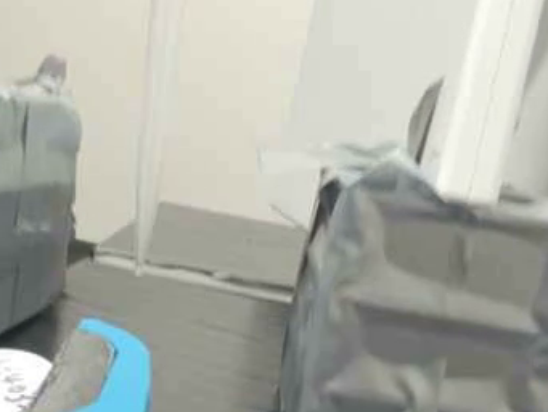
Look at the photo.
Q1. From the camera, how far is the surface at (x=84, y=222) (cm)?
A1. 116.9 centimeters

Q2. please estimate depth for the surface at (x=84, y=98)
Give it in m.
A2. 1.136 meters

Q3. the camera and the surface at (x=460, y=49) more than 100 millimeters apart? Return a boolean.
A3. true

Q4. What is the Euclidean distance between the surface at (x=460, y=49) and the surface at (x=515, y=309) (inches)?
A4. 3.6 inches

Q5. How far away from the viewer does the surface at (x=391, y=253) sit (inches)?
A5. 9.7 inches

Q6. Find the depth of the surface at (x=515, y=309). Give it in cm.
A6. 25.0 centimeters

